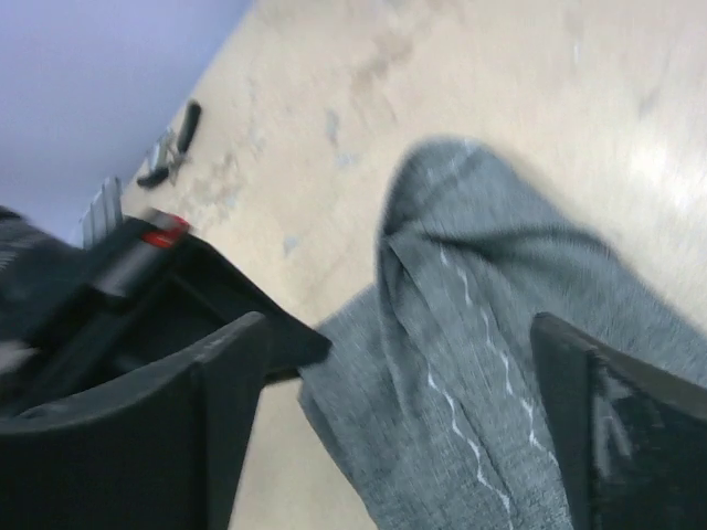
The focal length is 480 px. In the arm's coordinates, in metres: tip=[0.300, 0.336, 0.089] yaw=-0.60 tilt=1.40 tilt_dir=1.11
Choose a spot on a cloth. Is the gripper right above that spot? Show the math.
Cloth: pixel (425, 413)
Spot straight below the gripper: (498, 365)
Offset right in the picture ≈ -0.037 m
Offset up in the picture ≈ -0.015 m
Picture right, in the arm's axes = (cos(yaw), sin(yaw)) = (cos(-0.60), sin(-0.60)) = (0.825, -0.565)
Picture up, in the arm's axes = (-sin(yaw), cos(yaw)) = (0.565, 0.825)
Move = offset right × picture right + offset up × picture up = -0.037 × (0.825, -0.565) + (-0.015) × (0.565, 0.825) = (-0.039, 0.009) m
New position = tip + move = (0.300, 0.336) + (-0.039, 0.009) = (0.261, 0.345) m
Distance to move = √((-0.039)² + 0.009²) = 0.040 m
Lined up (within 0.02 m)? 0.040 ≥ 0.02, so no
